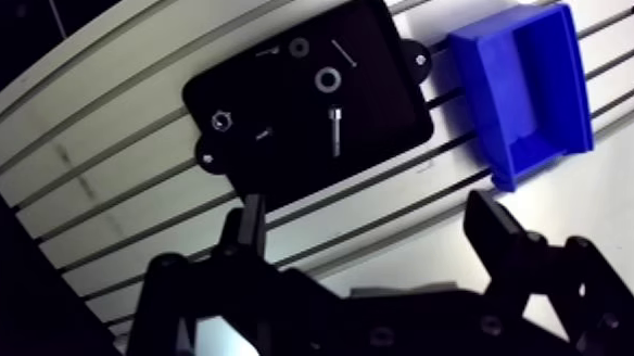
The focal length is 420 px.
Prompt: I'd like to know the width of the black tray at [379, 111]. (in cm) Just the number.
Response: 15.0

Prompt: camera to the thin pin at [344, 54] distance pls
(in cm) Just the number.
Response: 36.5

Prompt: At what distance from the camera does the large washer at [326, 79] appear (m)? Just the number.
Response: 0.376

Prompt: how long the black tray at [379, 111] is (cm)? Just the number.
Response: 22.6

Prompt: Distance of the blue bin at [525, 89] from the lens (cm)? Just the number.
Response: 38.4

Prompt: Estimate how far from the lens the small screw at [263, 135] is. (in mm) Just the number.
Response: 389

